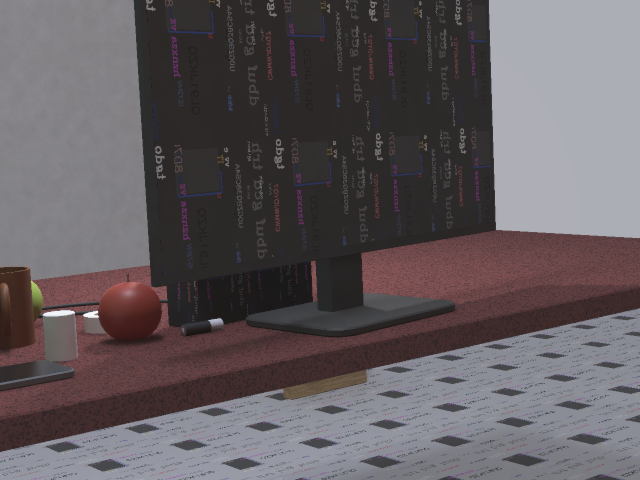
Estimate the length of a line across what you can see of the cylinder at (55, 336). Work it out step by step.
Real span ≈ 3.3 cm
Edge pixels: (44, 337), (76, 335)
Apparent span = √((76 - 44)² + (337 - 335)²) = 32 px
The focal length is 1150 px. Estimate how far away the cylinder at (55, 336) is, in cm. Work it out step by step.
Depth = focal length · real span / apparent span = 1150 · 3.3 / 32 = 118.6 cm
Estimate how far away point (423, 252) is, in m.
2.02
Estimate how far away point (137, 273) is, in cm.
190.8
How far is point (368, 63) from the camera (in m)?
1.38
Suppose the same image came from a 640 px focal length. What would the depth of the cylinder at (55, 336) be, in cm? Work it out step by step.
Depth = focal length · real span / apparent span = 640 · 3.3 / 32 = 66.0 cm
